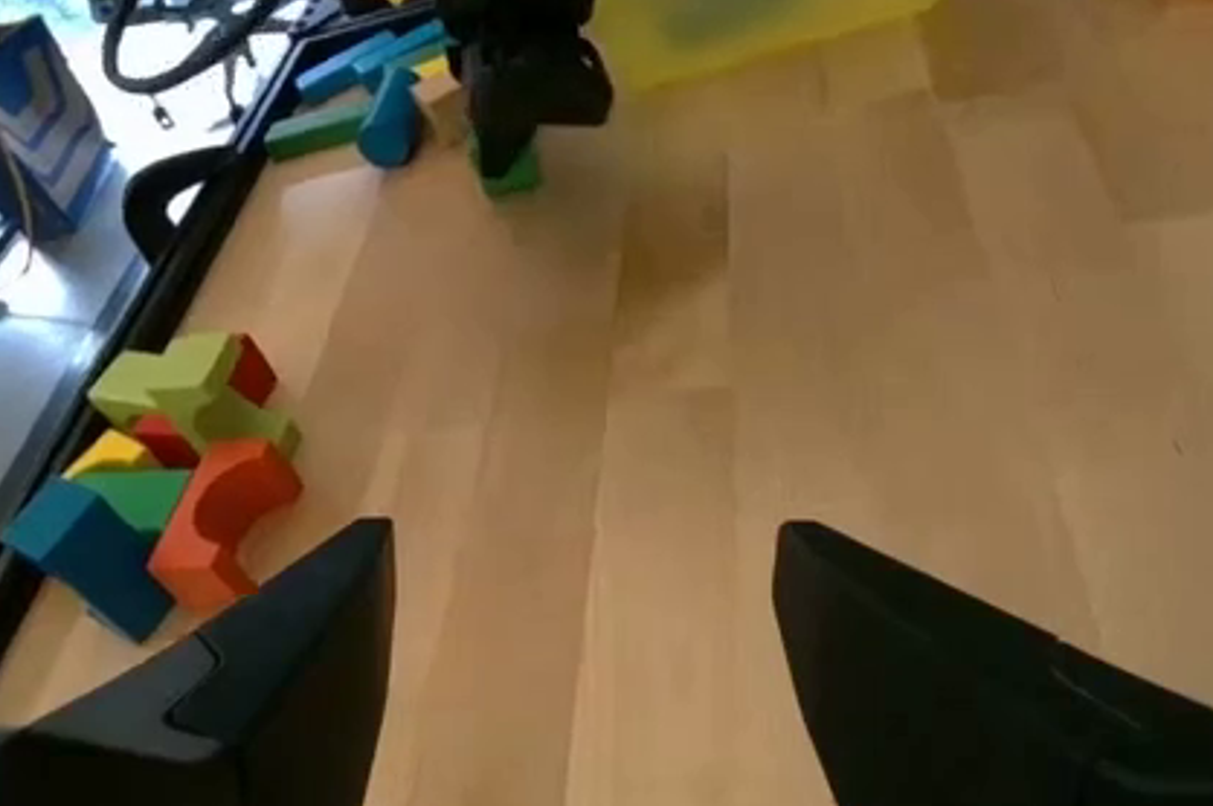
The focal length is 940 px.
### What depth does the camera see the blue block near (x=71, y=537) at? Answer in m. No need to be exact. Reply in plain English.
In camera coordinates, the blue block near (x=71, y=537) has a depth of 0.33 metres.

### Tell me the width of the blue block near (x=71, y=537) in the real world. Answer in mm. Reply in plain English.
The breadth of the blue block near (x=71, y=537) is about 27 millimetres.

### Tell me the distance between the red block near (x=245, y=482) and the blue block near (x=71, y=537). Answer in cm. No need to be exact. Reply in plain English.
From the red block near (x=245, y=482) to the blue block near (x=71, y=537) it is 7 centimetres.

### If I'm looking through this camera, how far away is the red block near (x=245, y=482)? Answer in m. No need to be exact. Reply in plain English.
The z-distance from the camera to the red block near (x=245, y=482) is 0.37 metres.

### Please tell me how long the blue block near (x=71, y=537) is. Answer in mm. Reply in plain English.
The estimate for the length of the blue block near (x=71, y=537) is 65 millimetres.

